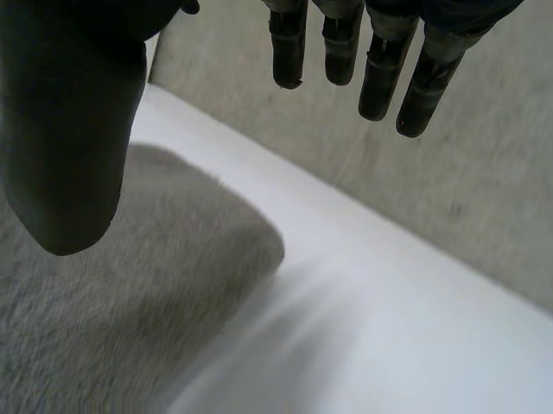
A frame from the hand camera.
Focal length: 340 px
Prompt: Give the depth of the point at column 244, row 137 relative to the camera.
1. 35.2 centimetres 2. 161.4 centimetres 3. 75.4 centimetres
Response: 3.

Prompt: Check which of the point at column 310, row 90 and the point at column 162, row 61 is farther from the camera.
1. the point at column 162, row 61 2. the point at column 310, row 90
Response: 1.

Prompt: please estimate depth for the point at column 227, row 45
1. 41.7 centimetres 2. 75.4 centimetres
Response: 2.

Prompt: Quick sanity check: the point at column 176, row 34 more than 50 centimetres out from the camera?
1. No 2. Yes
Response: 2.

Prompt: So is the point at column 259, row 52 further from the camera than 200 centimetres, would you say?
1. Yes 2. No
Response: 2.

